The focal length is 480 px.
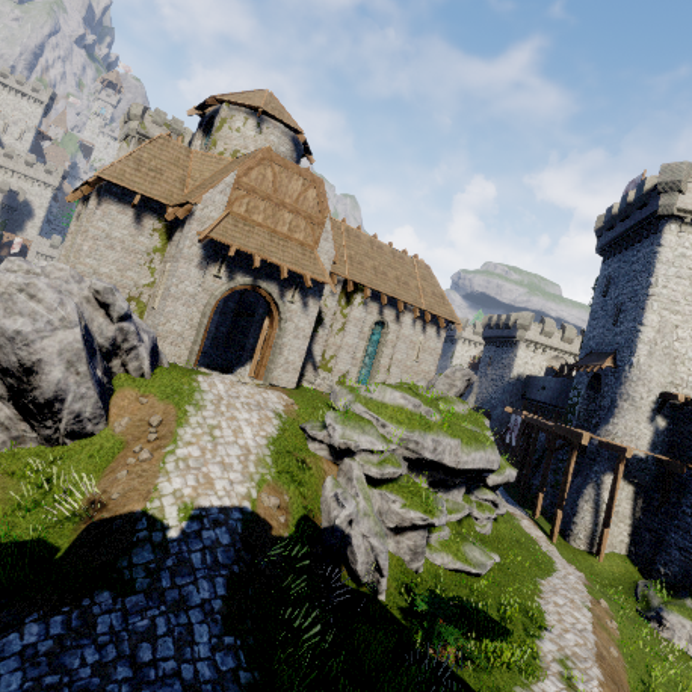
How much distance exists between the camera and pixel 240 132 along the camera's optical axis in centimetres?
2160

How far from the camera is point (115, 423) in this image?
1432 centimetres

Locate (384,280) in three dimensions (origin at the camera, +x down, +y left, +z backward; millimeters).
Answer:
(-3841, -2160, -27260)

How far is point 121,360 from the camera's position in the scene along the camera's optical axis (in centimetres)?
1546

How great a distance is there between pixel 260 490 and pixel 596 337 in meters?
30.9

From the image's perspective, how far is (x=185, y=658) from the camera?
8.45 meters

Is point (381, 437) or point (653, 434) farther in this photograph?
point (653, 434)

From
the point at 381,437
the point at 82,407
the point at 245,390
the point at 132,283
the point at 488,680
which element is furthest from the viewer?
the point at 132,283

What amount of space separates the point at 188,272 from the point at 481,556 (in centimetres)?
1481

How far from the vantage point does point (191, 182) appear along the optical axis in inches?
801

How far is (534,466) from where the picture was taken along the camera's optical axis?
38.7 metres

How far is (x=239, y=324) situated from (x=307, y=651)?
67.4 ft

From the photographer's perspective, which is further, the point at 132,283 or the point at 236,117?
the point at 236,117

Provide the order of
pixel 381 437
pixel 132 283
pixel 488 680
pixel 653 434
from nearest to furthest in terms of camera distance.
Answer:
pixel 488 680
pixel 381 437
pixel 132 283
pixel 653 434

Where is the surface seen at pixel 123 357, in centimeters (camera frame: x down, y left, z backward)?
(30, 713, -1541)

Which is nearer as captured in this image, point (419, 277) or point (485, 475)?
point (485, 475)

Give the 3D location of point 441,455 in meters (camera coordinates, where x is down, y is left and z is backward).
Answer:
(3.82, -3.41, -17.83)

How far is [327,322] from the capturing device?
25200mm

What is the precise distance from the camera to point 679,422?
2816 cm

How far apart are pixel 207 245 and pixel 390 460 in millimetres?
10212

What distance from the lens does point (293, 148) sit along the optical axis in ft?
76.2

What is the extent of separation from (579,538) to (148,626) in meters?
25.3

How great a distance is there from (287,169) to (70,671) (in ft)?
55.7
